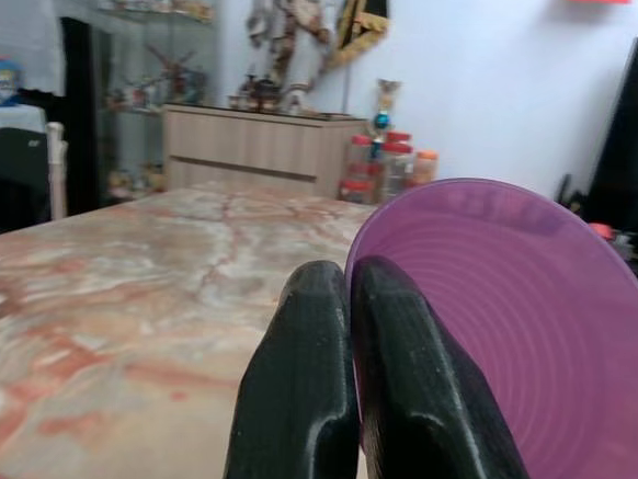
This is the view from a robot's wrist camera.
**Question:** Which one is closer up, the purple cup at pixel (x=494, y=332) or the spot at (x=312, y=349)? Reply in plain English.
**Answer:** That's the spot at (x=312, y=349).

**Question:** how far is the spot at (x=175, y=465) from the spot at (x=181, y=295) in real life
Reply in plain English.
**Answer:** roughly 24.5 centimetres

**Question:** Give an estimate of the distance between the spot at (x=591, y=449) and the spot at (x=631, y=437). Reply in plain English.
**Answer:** Close to 1.0 centimetres.

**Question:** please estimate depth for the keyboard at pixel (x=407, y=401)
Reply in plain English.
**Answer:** This image doesn't seem to have a keyboard in it.

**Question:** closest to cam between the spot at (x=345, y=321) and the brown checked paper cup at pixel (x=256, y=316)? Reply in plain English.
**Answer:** I'd need a view that shows the brown checked paper cup, and this one doesn't.

